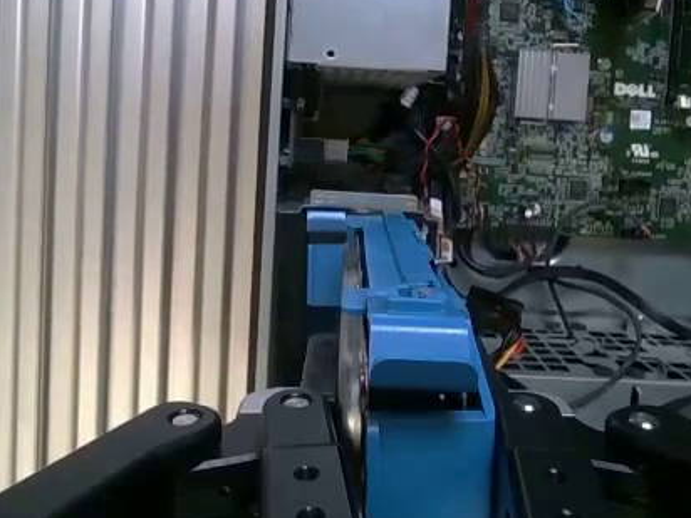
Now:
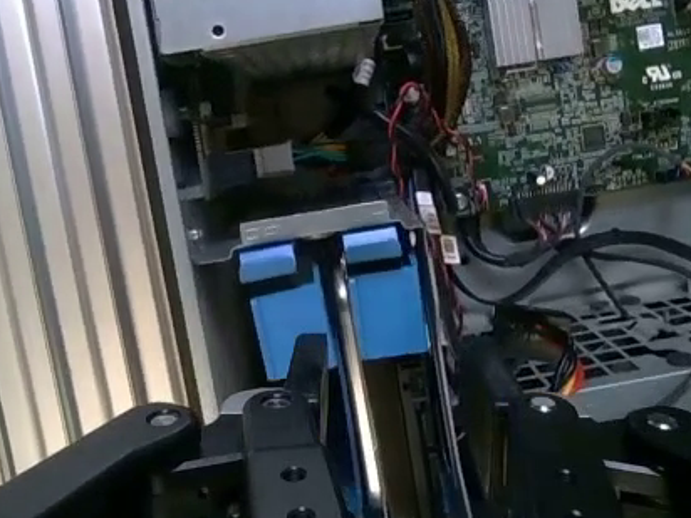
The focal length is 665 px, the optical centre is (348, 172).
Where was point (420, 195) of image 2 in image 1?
[433, 201]
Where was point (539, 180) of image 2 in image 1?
[527, 213]
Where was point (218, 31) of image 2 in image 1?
[331, 54]
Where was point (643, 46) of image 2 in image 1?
[633, 126]
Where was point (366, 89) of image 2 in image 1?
[408, 111]
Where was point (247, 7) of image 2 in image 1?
[354, 41]
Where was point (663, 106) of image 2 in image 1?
[638, 177]
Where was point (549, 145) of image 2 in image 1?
[541, 187]
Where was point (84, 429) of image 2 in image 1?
[115, 332]
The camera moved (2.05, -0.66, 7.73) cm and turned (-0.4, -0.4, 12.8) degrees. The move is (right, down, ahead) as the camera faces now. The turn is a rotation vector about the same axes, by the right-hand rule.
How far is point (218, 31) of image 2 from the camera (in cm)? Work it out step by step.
In image 1: (331, 54)
Lens distortion: small
Corrected for the turn = (331, 54) rotated by (0.4, 0.4, -12.8) degrees = (309, 55)
Parallax in x = 309 - 218 = 91 px
Pixels from centre = 309 - 348 = -39 px
Depth = (focal length * move right - pixels from centre * move ahead) / parallax = (665 * 2.05 - (-39) * 7.73) / 91 = (1363.25 - (-301.47)) / 91 = 1664.72 / 91 = 18.3 cm
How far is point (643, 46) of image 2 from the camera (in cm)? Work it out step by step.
In image 1: (633, 126)
Lens distortion: small
Corrected for the turn = (633, 126) rotated by (0.4, 0.4, -12.8) degrees = (621, 58)
Parallax in x = 621 - 643 = -22 px
Pixels from centre = 621 - 348 = 273 px
Depth = (focal length * move right - pixels from centre * move ahead) / parallax = (665 * 2.05 - 273 * 7.73) / (-22) = (1363.25 - 2110.29) / (-22) = -747.04 / (-22) = 34.0 cm
